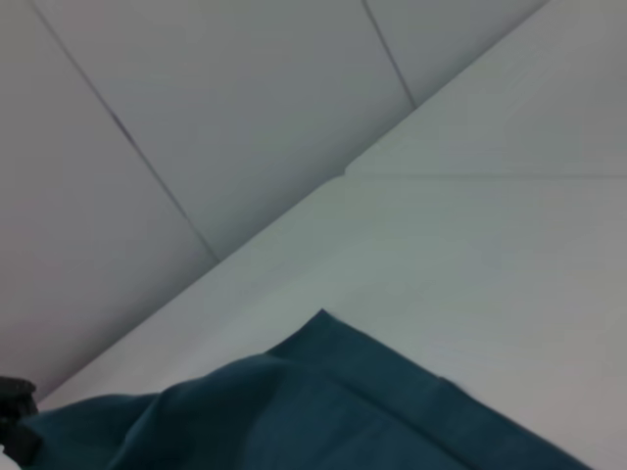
What's the depth of the spot at pixel (561, 300) in this frame? Measure in centimeters. Number only. 37.3
Which lies at a shorter distance from the camera: the spot at pixel (69, 246) or the spot at pixel (136, 392)? spot at pixel (136, 392)
What's the z-distance of the spot at pixel (272, 440) from the camera? Measure in centimeters. Number only. 37.0
I want the one farther from the camera, the spot at pixel (188, 278) or the spot at pixel (540, 228). spot at pixel (188, 278)
Is the spot at pixel (145, 136) nearer than 180 centimetres to the camera or not? Write 1 for yes and 0 for no. 1
